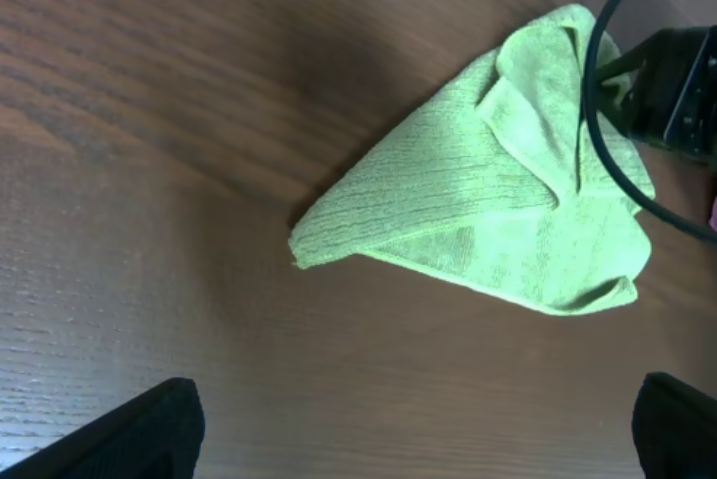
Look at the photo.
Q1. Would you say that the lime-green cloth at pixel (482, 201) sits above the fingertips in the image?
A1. yes

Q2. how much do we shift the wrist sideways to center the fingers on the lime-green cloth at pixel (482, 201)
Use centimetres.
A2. 4.7 to the right

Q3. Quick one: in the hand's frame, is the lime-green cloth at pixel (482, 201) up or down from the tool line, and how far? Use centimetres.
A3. 4.6 down

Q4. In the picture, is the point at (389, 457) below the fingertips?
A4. yes

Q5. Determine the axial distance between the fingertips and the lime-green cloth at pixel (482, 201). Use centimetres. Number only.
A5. 21.5

